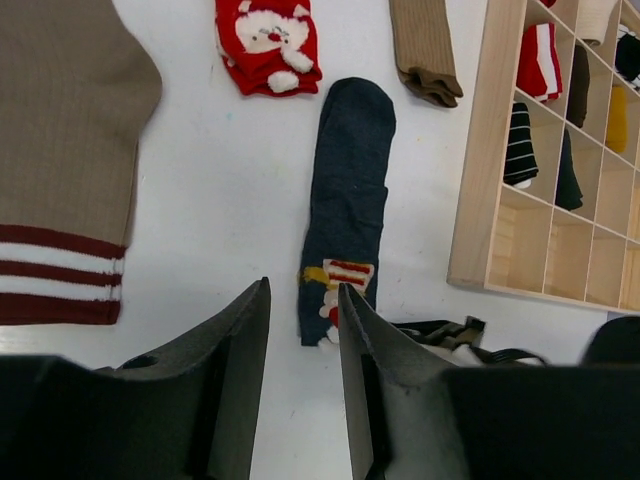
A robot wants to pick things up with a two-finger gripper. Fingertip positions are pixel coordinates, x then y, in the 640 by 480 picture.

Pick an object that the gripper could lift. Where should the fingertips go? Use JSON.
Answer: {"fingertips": [[274, 42], [283, 100]]}

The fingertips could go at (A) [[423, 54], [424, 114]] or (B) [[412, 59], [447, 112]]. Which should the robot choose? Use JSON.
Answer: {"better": "A", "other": "slips"}

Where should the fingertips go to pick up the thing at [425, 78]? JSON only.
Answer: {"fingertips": [[432, 65], [434, 108]]}

